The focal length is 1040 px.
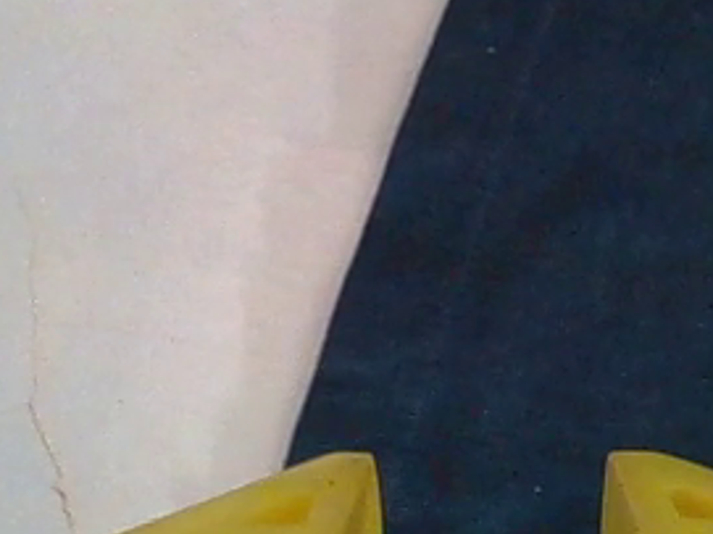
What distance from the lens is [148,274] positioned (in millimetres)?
217

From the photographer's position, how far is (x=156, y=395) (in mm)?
213

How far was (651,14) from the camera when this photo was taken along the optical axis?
0.211m

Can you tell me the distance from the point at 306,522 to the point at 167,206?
5.74 inches

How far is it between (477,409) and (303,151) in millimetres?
63

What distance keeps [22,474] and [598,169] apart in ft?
0.418

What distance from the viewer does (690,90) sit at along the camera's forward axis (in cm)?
20.7

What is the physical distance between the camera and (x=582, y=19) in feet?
0.697

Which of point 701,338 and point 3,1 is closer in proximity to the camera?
point 701,338

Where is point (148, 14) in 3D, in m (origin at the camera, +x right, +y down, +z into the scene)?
(-0.045, -0.056, 0.228)

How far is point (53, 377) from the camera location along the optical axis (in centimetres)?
21.6

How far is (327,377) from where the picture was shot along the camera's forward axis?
0.207 meters

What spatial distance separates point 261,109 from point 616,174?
0.076 metres

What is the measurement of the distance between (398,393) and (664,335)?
0.053 m

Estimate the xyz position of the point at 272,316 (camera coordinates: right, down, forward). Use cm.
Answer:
(-1.6, 0.9, 21.2)

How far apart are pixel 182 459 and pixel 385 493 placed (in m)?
0.040

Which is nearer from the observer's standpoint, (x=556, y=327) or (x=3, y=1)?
(x=556, y=327)

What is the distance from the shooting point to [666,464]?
0.088 metres

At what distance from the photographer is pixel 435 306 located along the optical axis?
0.206m

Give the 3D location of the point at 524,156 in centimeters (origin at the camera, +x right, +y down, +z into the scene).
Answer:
(3.5, -2.3, 20.9)
